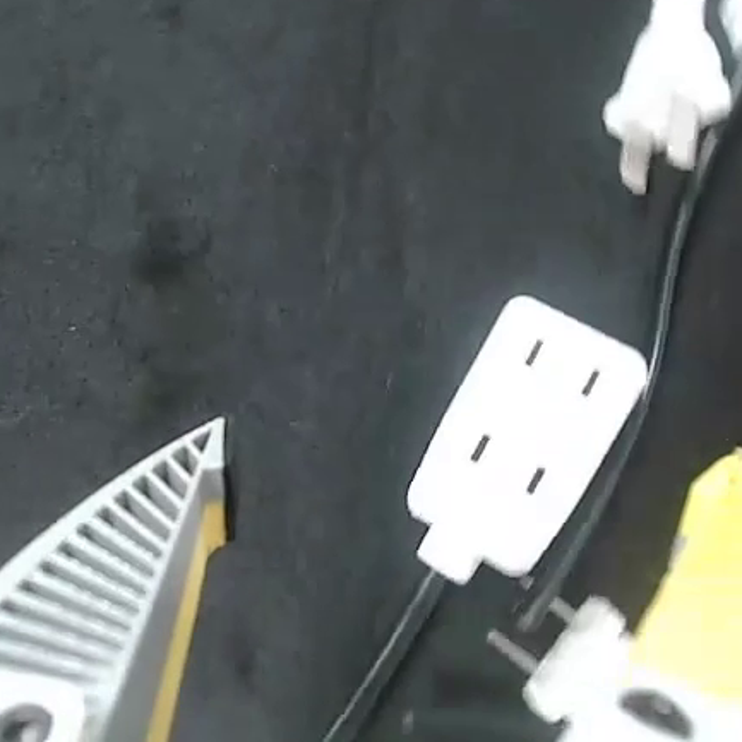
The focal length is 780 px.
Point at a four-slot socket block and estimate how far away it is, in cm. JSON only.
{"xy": [528, 436], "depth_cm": 15.4}
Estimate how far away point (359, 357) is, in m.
0.179
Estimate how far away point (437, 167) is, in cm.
18.4
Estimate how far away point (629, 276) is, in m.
0.174
